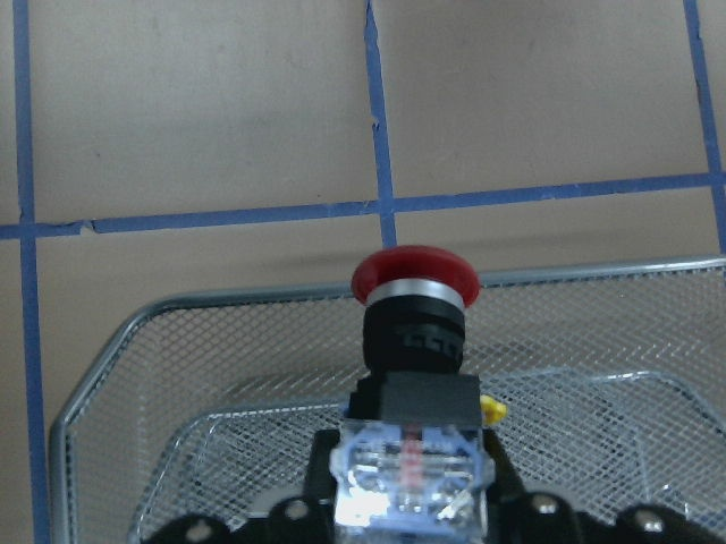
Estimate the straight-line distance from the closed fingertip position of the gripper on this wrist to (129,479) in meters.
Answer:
0.128

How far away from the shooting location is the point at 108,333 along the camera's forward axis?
1.126 ft

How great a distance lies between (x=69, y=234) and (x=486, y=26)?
1.050 feet

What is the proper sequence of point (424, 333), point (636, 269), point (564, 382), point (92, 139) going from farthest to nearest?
point (92, 139), point (564, 382), point (636, 269), point (424, 333)

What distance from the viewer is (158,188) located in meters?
0.353

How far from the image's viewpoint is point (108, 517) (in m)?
0.195

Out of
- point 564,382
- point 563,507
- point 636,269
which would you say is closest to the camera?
point 563,507

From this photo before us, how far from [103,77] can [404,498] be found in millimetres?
353

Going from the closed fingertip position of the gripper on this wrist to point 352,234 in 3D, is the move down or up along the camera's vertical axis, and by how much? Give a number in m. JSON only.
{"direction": "up", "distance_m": 0.083}

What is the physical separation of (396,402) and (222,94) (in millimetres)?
295

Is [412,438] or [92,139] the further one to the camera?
[92,139]

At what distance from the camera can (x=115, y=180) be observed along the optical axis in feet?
1.155

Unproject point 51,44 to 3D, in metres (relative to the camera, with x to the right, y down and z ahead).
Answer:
(-0.214, -0.156, 0.358)

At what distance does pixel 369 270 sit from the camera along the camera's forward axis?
17.3 centimetres

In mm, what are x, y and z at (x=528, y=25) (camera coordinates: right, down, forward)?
(117, -177, 378)

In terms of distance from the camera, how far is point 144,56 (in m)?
0.361

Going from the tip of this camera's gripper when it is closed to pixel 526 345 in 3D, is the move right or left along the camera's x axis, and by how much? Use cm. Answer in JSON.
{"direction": "right", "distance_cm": 9.7}

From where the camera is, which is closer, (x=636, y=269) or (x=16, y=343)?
(x=636, y=269)

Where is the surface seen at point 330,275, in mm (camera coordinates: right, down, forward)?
(-23, 3, 354)

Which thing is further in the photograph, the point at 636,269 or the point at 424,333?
the point at 636,269

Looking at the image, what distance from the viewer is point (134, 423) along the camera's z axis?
0.703 feet

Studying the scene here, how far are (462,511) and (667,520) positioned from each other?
1.65 inches

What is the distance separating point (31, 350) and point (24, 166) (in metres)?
0.123

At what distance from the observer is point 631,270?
0.198m

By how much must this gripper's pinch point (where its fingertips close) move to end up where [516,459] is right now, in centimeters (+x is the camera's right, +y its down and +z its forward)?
(8.0, 5.6, 16.0)

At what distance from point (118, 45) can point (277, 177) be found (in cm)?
14.2

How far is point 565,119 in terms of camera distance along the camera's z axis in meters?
0.373
